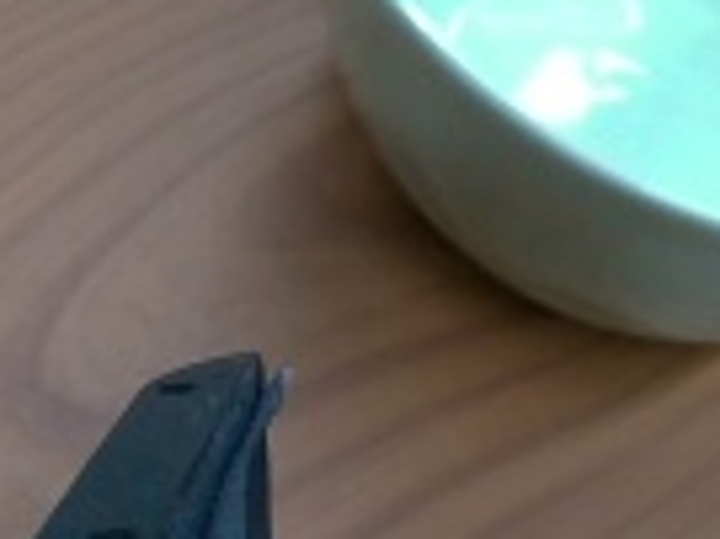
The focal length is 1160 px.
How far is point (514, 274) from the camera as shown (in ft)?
0.540

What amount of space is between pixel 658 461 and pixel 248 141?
0.083 metres

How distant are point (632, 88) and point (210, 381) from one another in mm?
125

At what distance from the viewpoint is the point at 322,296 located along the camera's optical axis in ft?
0.592

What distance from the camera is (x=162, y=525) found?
0.244 feet

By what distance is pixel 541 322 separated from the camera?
18.4 cm

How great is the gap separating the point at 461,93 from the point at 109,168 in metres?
0.074

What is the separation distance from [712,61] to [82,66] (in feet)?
0.350

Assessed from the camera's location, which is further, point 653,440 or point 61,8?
point 61,8

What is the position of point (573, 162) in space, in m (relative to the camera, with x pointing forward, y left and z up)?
(0.128, -0.024, 0.012)

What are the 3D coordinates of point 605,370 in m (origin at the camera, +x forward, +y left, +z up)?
(0.181, -0.039, -0.016)

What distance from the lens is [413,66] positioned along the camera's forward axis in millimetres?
137

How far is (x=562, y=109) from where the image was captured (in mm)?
198

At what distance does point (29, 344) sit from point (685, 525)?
0.331 feet

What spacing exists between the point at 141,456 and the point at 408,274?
0.339 ft

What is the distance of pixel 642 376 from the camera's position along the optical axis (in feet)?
0.596

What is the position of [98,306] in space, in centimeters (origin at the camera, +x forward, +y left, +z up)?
(17.4, 3.8, -0.6)

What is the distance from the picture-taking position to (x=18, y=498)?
0.159m

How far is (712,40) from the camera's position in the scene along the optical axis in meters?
0.205

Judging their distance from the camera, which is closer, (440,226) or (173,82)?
(440,226)
